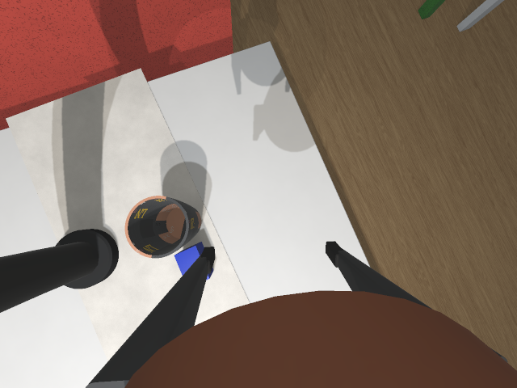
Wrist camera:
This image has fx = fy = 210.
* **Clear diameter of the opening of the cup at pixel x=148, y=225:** 0.067 m
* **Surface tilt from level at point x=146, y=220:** 87°
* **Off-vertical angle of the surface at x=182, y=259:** 90°
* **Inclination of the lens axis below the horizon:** 83°
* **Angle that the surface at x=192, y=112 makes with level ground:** 0°
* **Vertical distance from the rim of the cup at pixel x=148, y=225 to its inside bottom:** 0.105 m
